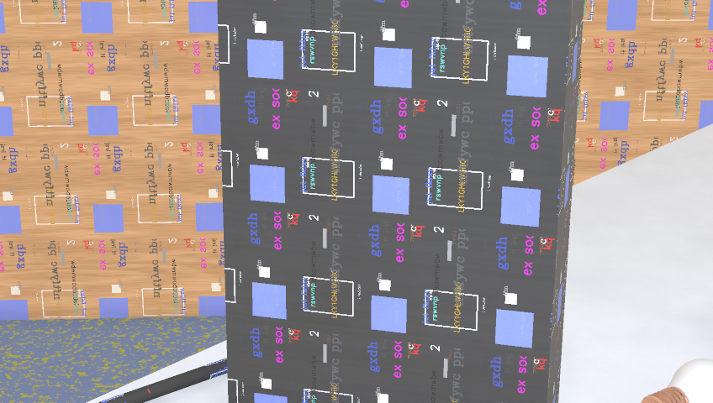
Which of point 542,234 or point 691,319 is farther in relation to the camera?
point 691,319

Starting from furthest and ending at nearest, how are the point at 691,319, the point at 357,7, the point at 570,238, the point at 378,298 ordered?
the point at 570,238 → the point at 691,319 → the point at 378,298 → the point at 357,7

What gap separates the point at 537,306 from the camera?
22.42 inches

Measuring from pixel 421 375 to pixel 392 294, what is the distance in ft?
0.138

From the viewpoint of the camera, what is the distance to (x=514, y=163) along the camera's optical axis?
21.72 inches

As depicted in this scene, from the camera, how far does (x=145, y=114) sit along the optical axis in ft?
9.359

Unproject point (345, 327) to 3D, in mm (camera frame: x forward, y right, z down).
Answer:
(598, -5, 59)

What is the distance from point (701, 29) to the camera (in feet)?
9.422

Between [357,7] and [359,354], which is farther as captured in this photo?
[359,354]

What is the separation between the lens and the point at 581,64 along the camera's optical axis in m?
2.879

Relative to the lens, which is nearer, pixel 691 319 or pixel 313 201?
pixel 313 201

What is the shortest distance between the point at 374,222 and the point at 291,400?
0.103m

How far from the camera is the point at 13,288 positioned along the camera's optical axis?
296.5cm

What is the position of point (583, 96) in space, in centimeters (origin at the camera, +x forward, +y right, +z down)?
(290.4, 51.5, -24.0)

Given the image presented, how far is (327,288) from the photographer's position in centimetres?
59.4

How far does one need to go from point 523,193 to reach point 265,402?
0.553 ft

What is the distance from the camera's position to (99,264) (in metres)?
2.959

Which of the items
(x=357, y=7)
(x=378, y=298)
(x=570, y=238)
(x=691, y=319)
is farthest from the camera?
(x=570, y=238)

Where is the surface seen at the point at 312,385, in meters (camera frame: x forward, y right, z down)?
(0.612, -0.021, 0.088)

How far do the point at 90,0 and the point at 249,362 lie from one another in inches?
89.31

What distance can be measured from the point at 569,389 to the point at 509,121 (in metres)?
0.184

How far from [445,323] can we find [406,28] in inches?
5.37

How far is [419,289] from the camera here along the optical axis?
1.908 ft
